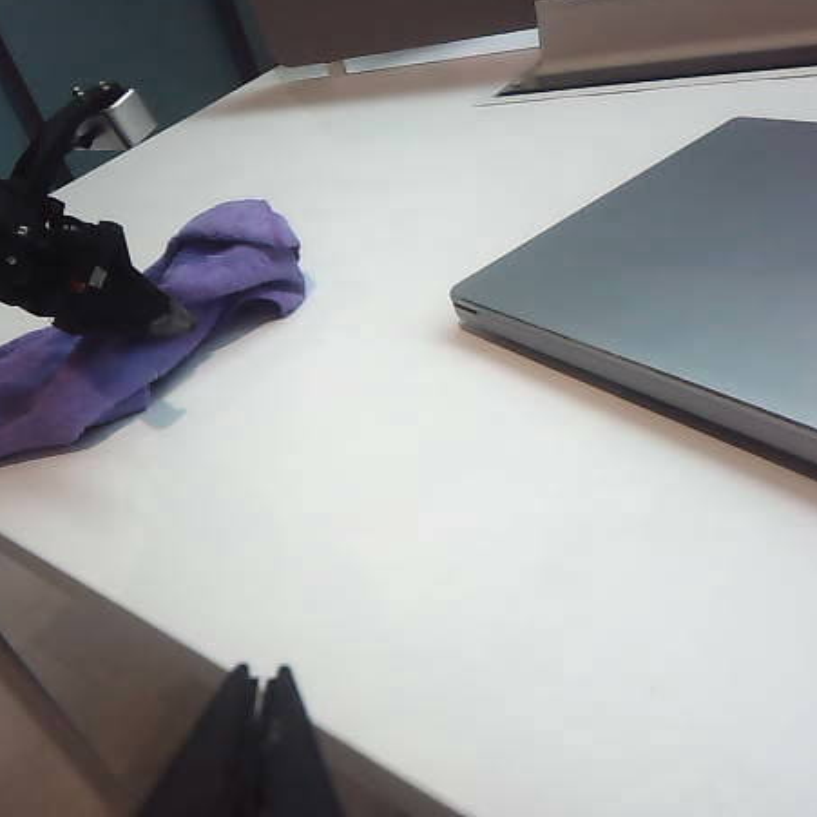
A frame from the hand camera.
Operator: Where in the image do you see a laptop, and how far from the camera (in centimetres)?
Robot: column 730, row 294, 35 cm
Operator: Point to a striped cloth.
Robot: I can't answer that: there isn't a striped cloth in the photo.
Operator: Where in the image can you see the cloth?
Robot: column 124, row 368
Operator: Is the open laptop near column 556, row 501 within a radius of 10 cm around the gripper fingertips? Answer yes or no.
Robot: There isn't an open laptop in this view.
